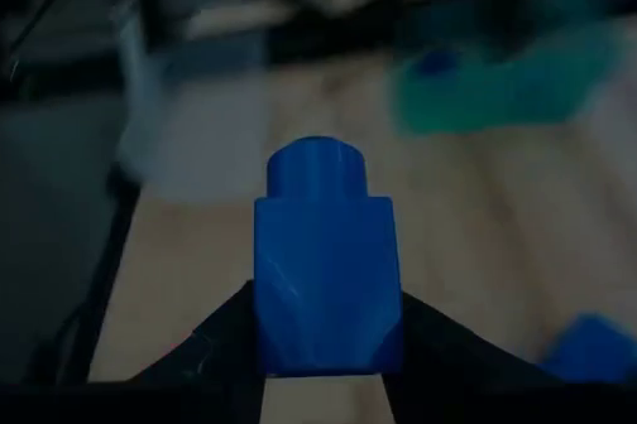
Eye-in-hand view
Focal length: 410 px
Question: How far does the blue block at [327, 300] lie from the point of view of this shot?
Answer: 3.2 inches.

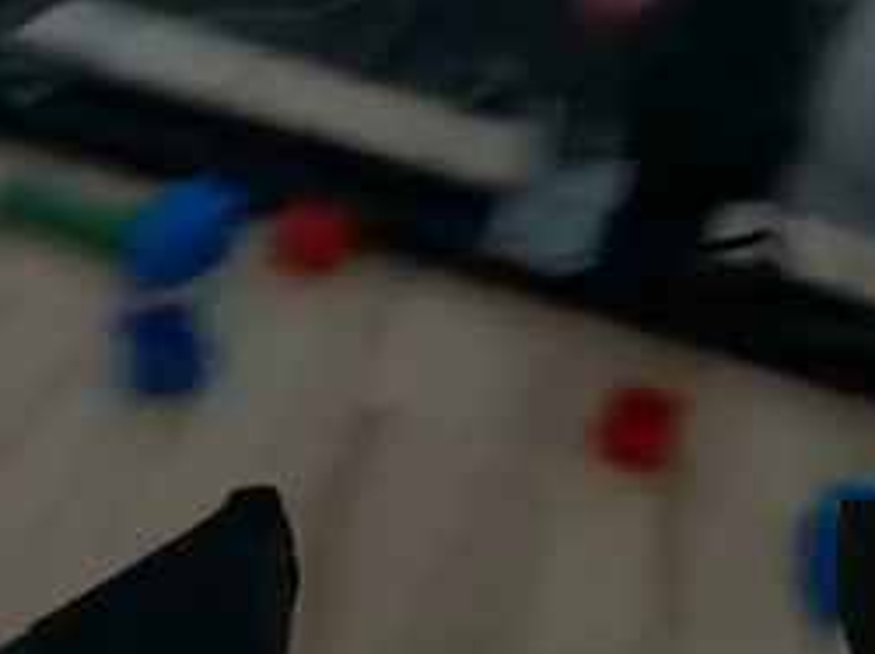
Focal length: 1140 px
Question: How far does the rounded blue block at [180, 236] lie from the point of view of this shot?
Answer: 20.5 inches.

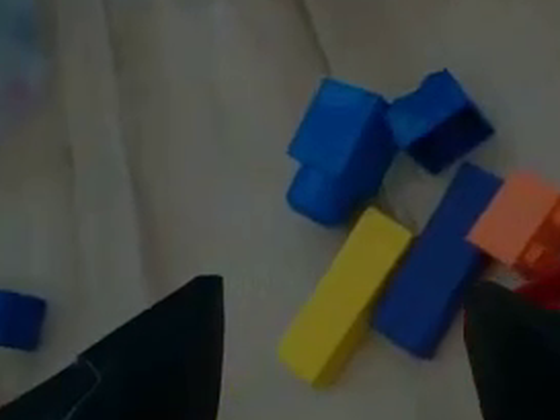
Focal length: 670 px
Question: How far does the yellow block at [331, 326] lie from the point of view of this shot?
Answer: 10.7 inches.

